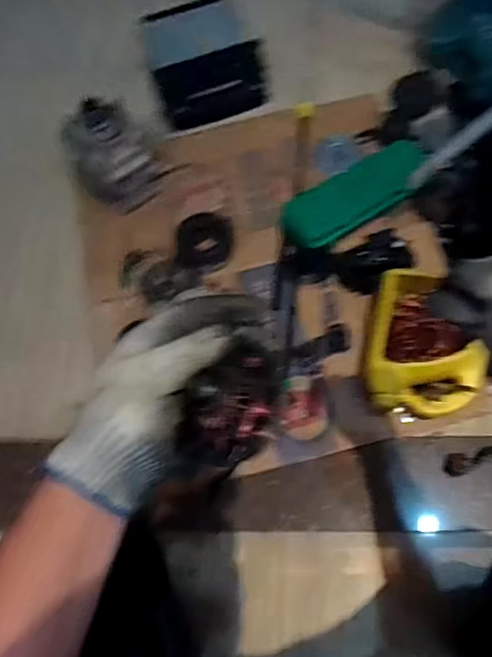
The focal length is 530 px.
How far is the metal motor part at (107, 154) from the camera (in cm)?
97.8
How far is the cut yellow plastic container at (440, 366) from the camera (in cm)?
83.2
